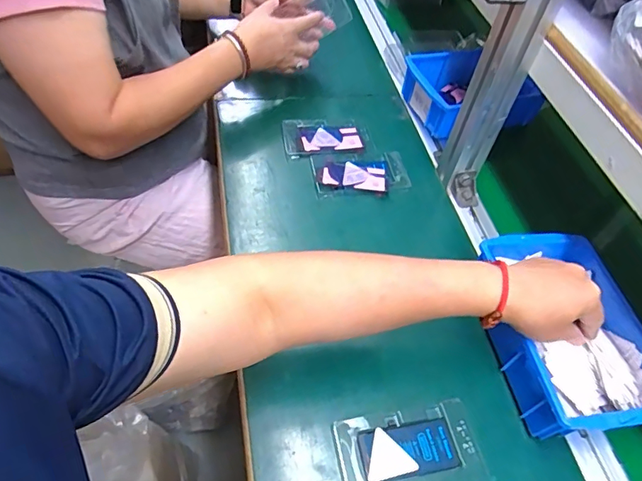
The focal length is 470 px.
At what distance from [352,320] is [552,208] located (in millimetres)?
590

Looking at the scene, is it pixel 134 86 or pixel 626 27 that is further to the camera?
pixel 134 86

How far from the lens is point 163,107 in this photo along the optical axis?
0.588 meters

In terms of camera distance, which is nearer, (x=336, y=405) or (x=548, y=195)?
(x=336, y=405)

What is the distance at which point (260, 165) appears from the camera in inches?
25.07

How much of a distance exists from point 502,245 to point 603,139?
0.457ft

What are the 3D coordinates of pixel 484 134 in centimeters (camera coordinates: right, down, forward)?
(20.1, -13.0, 57.6)

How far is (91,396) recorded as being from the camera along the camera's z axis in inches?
10.43

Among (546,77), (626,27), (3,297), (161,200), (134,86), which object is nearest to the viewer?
(3,297)

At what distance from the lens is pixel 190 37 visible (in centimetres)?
83.8

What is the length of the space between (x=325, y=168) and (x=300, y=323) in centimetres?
29.7

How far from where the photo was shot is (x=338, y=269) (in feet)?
1.249

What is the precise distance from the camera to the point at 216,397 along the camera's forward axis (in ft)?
3.504

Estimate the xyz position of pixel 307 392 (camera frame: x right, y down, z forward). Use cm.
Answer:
(-1.3, 14.7, 45.4)

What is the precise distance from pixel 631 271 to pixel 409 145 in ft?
2.007

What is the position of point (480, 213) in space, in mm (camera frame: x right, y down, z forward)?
(216, -37, 633)

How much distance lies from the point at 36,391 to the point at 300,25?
606 millimetres

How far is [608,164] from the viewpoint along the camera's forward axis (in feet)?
1.407

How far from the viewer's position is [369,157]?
66.1 cm

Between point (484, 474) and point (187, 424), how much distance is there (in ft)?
2.663

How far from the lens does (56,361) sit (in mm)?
233

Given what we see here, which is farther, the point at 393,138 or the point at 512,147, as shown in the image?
the point at 512,147

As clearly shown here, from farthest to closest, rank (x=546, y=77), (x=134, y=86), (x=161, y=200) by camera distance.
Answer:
1. (x=161, y=200)
2. (x=134, y=86)
3. (x=546, y=77)
